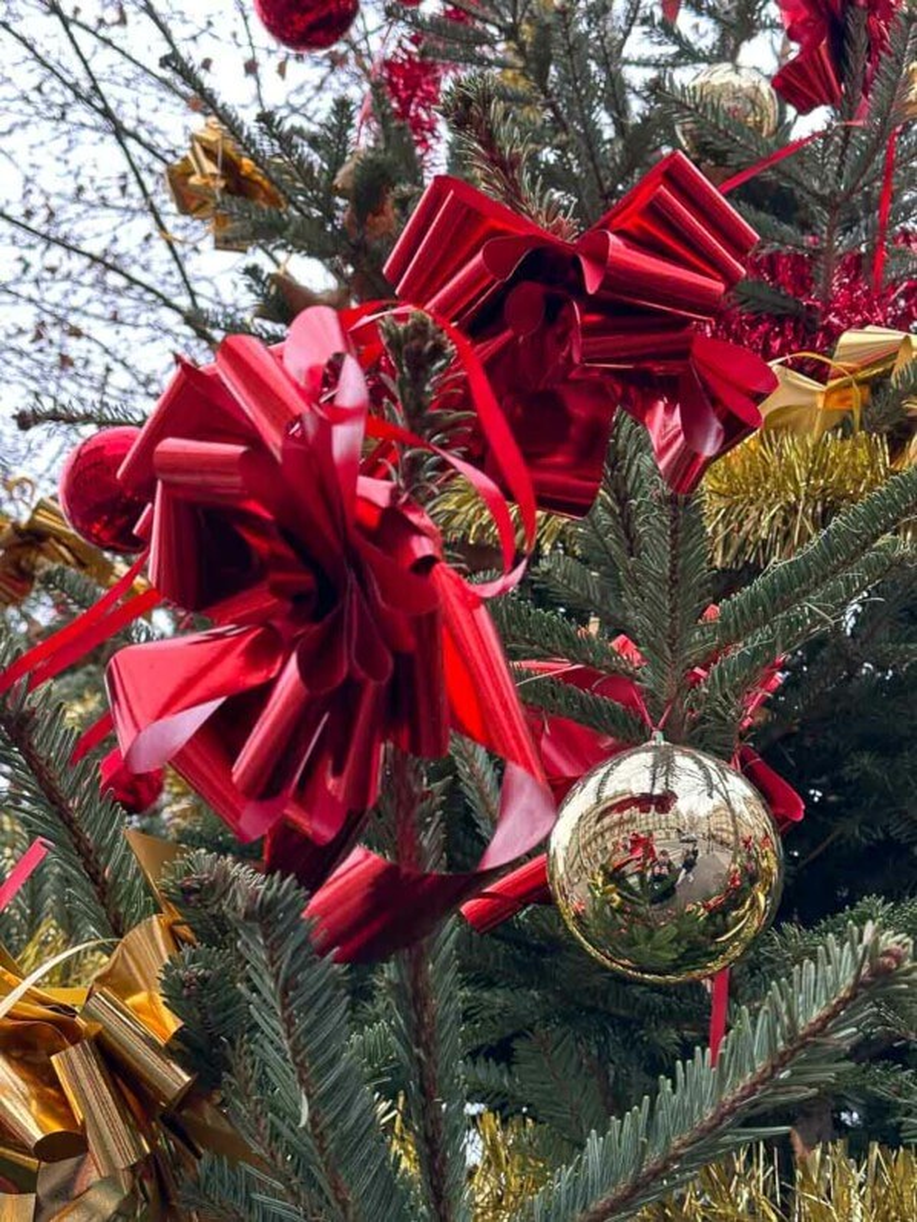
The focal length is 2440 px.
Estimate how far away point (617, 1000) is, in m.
1.210
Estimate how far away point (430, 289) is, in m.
0.945
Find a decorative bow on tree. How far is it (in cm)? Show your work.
Pixel: (310, 624)
Opposite edges: (232, 339), (402, 937)
Span in the image = √((402 - 232)² + (937 - 339)²) = 622 px
Actual span ≈ 20.0 cm
Distance from the camera = focal length · actual span / span in the image = 2440 · 20.0 / 622 = 78.5 cm
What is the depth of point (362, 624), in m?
0.769
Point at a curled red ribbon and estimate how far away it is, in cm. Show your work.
Pixel: (592, 322)
Opposite edges: (402, 233), (755, 402)
Span in the image = √((755 - 402)² + (402 - 233)²) = 391 px
Actual span ≈ 15.1 cm
Distance from the camera = focal length · actual span / span in the image = 2440 · 15.1 / 391 = 94.2 cm
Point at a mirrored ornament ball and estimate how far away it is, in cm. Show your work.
Pixel: (664, 865)
Opposite edges: (615, 758), (716, 969)
Span in the image = √((716 - 615)² + (969 - 758)²) = 234 px
Actual span ≈ 8.5 cm
Distance from the camera = focal length · actual span / span in the image = 2440 · 8.5 / 234 = 88.6 cm
